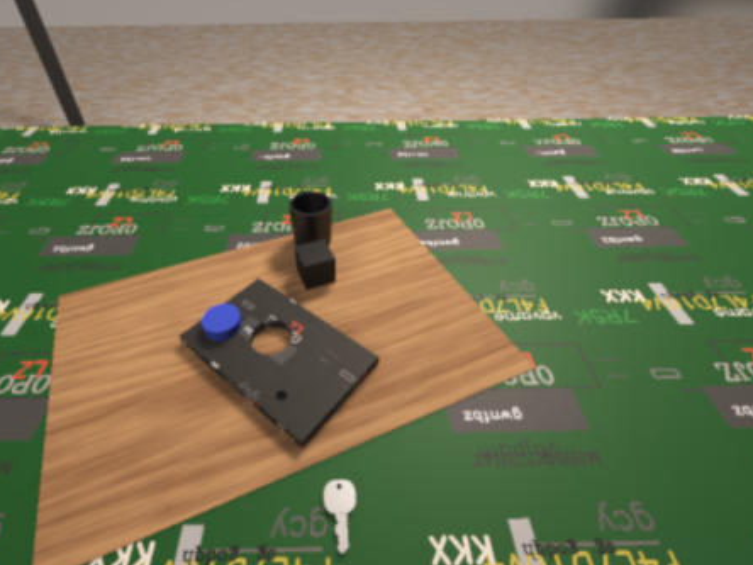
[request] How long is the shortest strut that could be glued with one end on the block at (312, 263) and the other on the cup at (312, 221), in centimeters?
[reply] 1.7 cm
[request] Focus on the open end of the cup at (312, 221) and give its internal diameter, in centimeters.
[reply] 4.1 cm
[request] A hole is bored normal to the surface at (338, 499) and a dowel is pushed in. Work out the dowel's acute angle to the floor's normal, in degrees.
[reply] 0 degrees
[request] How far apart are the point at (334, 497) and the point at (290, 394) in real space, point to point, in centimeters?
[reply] 7.9 cm
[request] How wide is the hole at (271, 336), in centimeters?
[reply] 3.8 cm
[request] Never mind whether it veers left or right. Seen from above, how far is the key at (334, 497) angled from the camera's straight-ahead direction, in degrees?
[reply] 10 degrees
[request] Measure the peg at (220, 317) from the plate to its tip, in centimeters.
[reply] 1.2 cm
